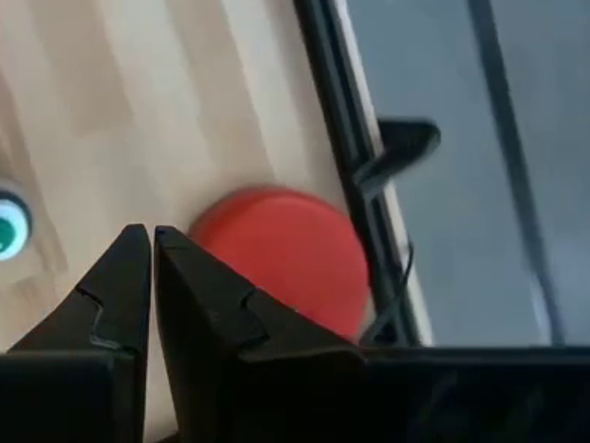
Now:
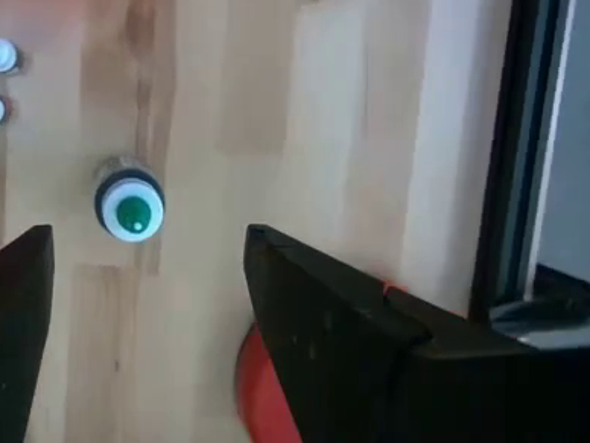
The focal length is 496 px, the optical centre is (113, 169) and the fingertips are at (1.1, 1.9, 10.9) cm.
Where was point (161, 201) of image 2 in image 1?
[22, 211]
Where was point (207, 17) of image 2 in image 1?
[12, 22]
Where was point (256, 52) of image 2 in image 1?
[71, 35]
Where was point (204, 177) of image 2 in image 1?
[75, 164]
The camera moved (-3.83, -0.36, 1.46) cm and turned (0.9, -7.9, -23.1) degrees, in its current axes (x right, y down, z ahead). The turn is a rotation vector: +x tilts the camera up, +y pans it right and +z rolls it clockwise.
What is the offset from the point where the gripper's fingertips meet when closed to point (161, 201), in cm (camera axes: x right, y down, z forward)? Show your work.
Same point in image 1: (22, 211)
Lens distortion: small
With the camera's turn undone = (22, 211) rotated by (-0.9, 7.9, 23.1) degrees = (79, 193)
Disparity in x = 79 - 161 = -82 px
Pixels from centre = 79 - 113 = -34 px
Depth = (focal length * move right - pixels from centre * move ahead) / disparity = (496 * (-3.83) - (-34) * 1.46) / (-82) = (-1899.68 - (-49.64)) / (-82) = -1850.04 / (-82) = 22.6 cm
Right of the camera = (x - centre x) * depth / focal length = (161 - 113) * 22.6 / 496 = 2.2 cm
Down from the camera = (y - centre y) * depth / focal length = (201 - 169) * 22.6 / 496 = 1.5 cm
Offset = (right, down, depth) - fingertips = (2.2, 1.5, 22.6) - (1.1, 1.9, 10.9) = (1.1, -0.4, 11.7) cm
Between the fingers? no
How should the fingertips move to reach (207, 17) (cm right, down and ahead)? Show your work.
Same point in image 1: (12, 22)
Lens distortion: small
With the camera's turn undone = (12, 22) rotated by (-0.9, 7.9, 23.1) degrees = (143, 18)
Disparity in x = 143 - 207 = -64 px
Pixels from centre = 143 - 113 = 30 px
Depth = (focal length * move right - pixels from centre * move ahead) / disparity = (496 * (-3.83) - 30 * 1.46) / (-64) = (-1899.68 - 43.8) / (-64) = -1943.48 / (-64) = 30.4 cm
Right of the camera = (x - centre x) * depth / focal length = (207 - 113) * 30.4 / 496 = 5.8 cm
Down from the camera = (y - centre y) * depth / focal length = (17 - 169) * 30.4 / 496 = -9.3 cm
Offset = (right, down, depth) - fingertips = (5.8, -9.3, 30.4) - (1.1, 1.9, 10.9) = (4.7, -11.2, 19.5) cm
Between the fingers? no
